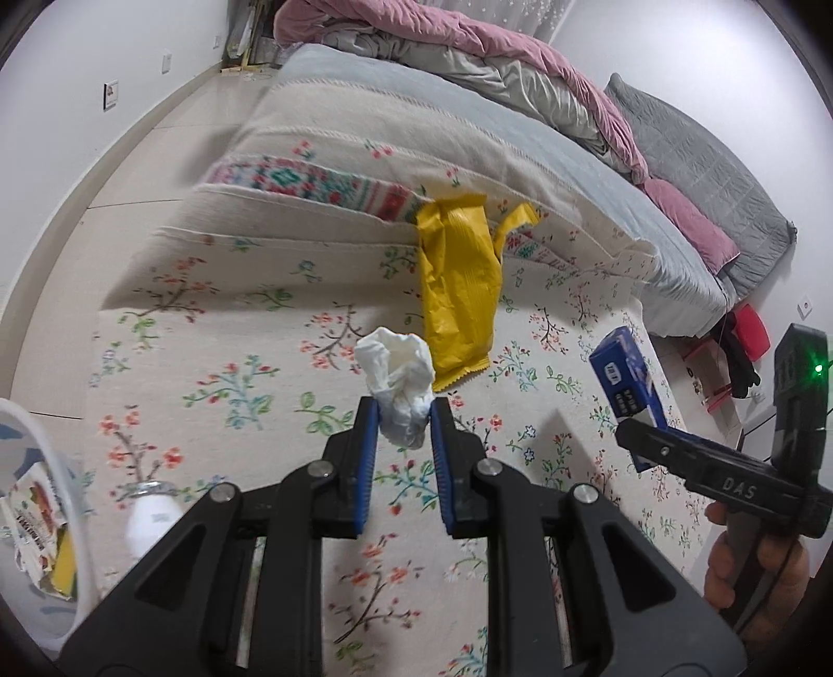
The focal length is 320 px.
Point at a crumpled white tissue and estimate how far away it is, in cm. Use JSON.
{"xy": [399, 375], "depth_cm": 11.6}
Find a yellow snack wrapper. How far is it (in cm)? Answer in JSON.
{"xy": [458, 292], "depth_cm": 20.2}
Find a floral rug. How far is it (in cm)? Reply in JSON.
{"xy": [250, 323], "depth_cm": 18.2}
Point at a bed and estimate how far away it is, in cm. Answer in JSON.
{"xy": [469, 125], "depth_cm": 19.9}
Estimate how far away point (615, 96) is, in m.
1.458
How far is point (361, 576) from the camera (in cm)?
12.4
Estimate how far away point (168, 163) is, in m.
0.699
